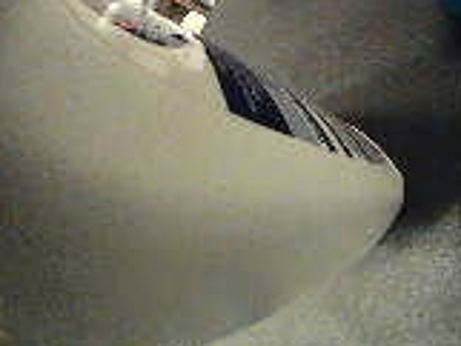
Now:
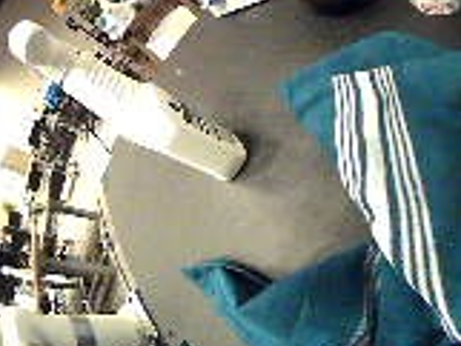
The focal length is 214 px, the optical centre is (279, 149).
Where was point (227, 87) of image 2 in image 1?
[313, 73]
